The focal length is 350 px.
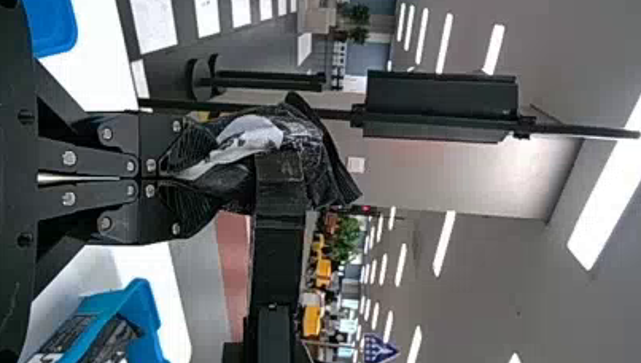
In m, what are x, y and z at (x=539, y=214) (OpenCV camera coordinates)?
(1.691, 0.252, 2.602)

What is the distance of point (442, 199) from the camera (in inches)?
104.20

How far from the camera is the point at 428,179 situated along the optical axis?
2.57m

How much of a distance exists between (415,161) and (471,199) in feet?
1.79

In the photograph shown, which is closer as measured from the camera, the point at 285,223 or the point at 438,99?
the point at 285,223

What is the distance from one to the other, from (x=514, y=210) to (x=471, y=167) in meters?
0.53

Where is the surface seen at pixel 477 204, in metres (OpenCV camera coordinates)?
(1.214, 0.178, 2.622)

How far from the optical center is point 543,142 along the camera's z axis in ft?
7.75

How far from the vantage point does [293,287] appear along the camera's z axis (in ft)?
0.55

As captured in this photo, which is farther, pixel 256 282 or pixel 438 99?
pixel 438 99

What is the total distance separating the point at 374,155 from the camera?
253.1 cm

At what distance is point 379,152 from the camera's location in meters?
2.52

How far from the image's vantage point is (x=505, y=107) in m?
1.54

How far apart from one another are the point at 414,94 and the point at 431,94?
0.267ft

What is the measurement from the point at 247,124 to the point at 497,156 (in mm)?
2612

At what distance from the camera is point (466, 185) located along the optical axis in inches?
100.83

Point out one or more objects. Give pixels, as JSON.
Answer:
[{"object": "crumpled packet", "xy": [248, 139]}]
